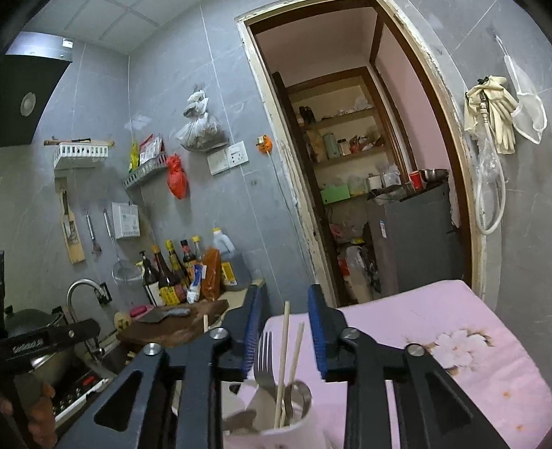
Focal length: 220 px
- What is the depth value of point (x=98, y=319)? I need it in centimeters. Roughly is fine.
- Roughly 59cm from the viewpoint.
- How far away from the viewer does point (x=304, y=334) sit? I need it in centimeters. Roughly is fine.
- 42cm.
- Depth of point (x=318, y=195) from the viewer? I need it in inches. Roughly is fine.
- 67in.
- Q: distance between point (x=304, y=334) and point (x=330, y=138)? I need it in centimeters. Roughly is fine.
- Estimated: 189cm.
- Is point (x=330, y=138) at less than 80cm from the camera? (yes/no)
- no
